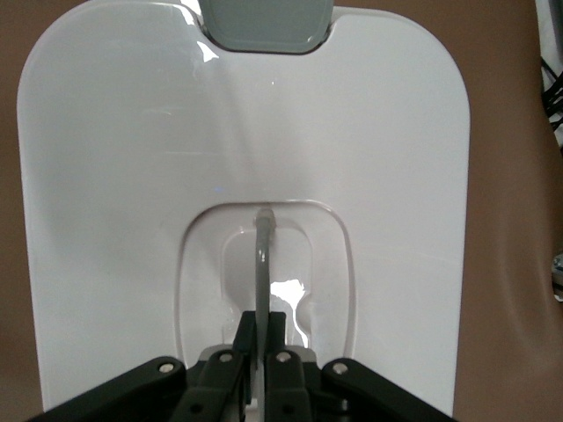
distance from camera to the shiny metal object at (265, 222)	17.2 centimeters.
